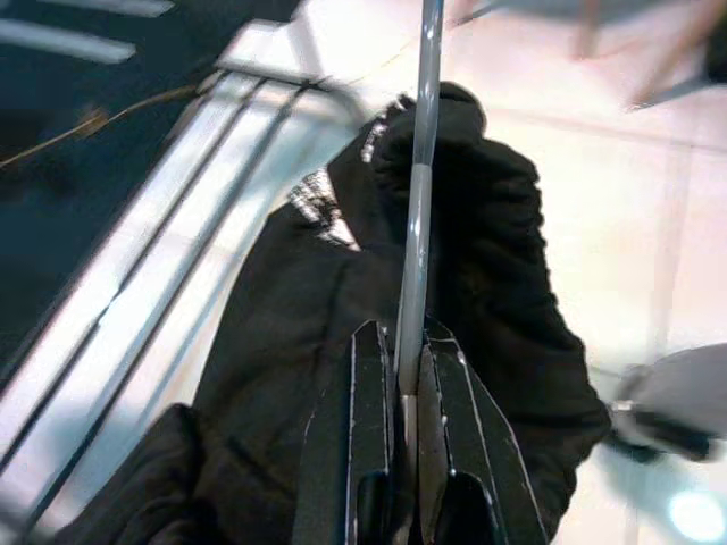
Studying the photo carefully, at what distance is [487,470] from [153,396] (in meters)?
0.899

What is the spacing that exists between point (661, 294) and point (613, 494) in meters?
0.387

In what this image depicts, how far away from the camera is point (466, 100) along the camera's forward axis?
0.502 ft

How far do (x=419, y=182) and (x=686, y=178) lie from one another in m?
1.097

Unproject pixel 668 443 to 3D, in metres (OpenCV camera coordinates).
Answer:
(0.405, 0.233, 0.617)

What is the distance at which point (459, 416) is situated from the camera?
72 mm

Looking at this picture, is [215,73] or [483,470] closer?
[483,470]

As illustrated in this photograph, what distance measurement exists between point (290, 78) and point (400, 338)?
990mm

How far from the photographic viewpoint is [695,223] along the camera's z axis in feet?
3.044

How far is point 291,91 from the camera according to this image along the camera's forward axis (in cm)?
112.3

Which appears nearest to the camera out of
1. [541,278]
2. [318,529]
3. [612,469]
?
[318,529]

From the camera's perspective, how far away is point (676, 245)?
915 mm

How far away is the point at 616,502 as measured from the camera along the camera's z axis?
28.15 inches

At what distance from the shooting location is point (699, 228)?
92.2cm

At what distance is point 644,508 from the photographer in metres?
0.706

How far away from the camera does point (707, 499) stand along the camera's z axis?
2.297 feet

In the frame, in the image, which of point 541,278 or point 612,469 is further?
point 612,469

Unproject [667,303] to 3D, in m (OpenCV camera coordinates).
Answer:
(0.568, 0.062, 0.870)

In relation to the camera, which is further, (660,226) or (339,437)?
(660,226)

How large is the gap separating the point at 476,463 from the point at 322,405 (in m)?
0.026

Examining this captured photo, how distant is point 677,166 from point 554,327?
1.052 m

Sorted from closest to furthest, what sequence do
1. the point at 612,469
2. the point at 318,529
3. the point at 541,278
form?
the point at 318,529, the point at 541,278, the point at 612,469

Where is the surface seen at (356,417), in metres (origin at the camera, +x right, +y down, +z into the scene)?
(-0.002, 0.023, 0.071)
